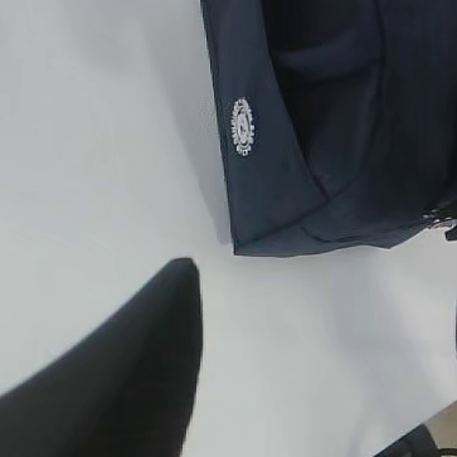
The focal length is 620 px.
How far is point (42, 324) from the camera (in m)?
0.355
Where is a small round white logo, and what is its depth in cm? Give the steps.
Location: (242, 127)
Endpoints: (242, 97), (242, 155)
Size in the image = 155 - 97 = 58 px
True size: about 3.3 cm
Distance from the camera = focal length * true size / size in the image = 620 * 3.3 / 58 = 35.3 cm
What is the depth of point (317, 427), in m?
0.388
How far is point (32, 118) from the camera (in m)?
0.388
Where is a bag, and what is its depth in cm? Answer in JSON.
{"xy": [377, 61], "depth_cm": 25.2}
